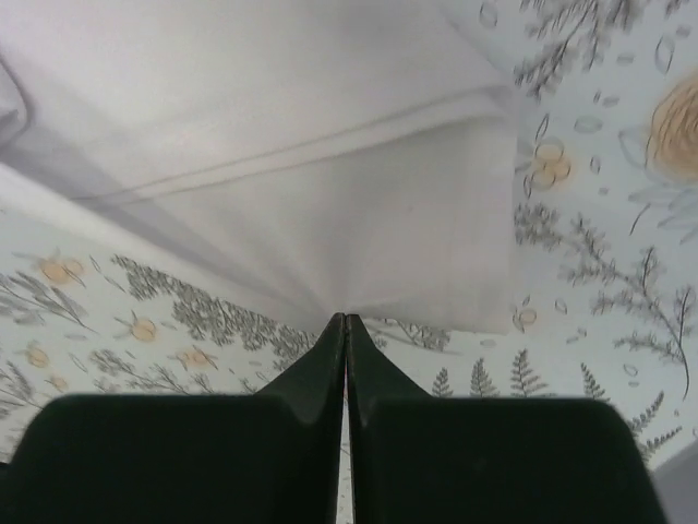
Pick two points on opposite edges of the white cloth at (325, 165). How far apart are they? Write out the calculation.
Real size ≈ 19.4 cm
Edge pixels: (10, 165), (510, 165)
Size in pixels = 510 − 10 = 500 px
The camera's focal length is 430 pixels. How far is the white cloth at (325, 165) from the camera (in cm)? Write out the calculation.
Depth = focal length × real size / size in pixels = 430 × 19.4 / 500 = 16.7 cm
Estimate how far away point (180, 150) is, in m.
0.161
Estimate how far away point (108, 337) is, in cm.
21.4
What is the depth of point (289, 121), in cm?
15.3
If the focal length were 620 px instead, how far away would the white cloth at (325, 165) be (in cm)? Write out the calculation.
Depth = focal length × real size / size in pixels = 620 × 19.4 / 500 = 24.1 cm
